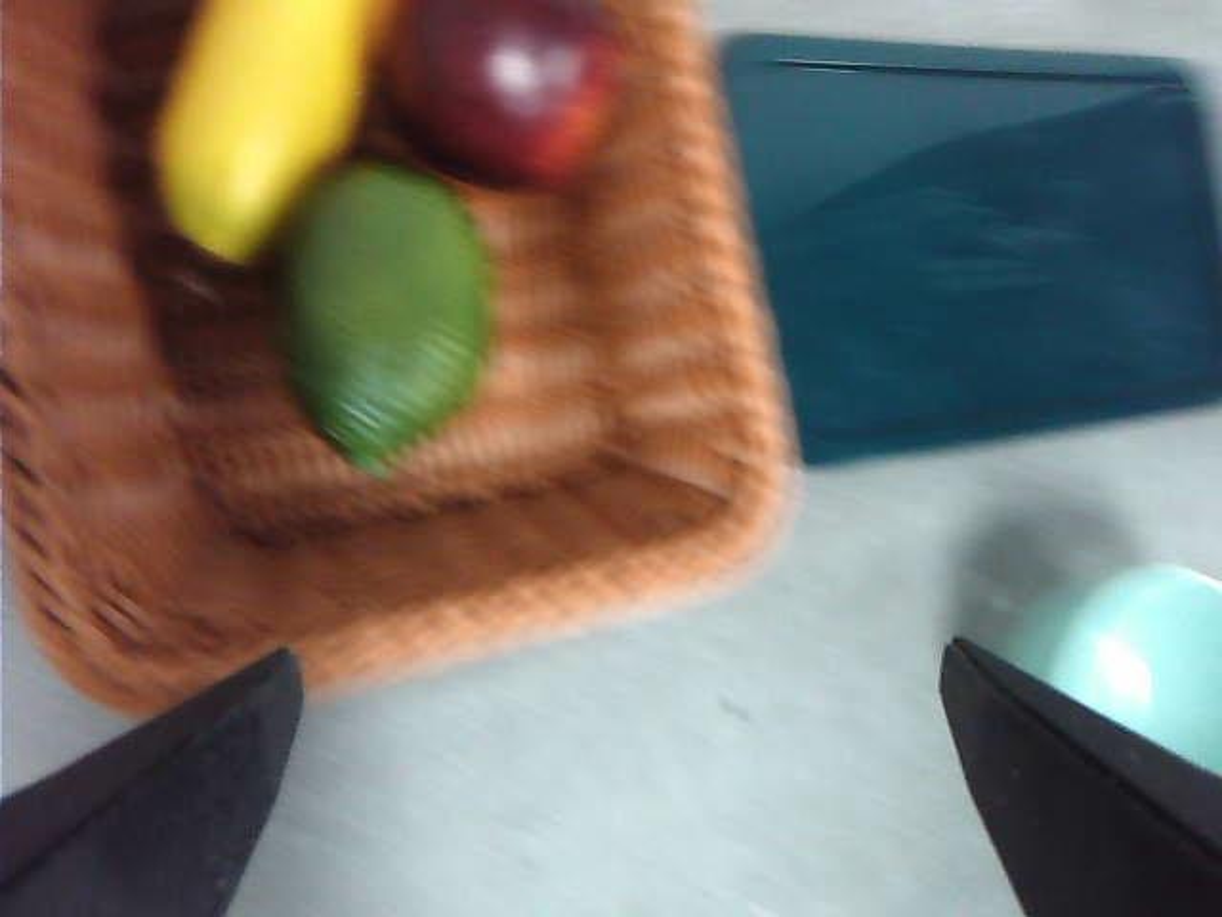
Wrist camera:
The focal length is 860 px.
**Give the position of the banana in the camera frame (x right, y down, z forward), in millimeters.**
[-101, -93, 234]

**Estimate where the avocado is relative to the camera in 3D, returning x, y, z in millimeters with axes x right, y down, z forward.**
[-63, -39, 230]

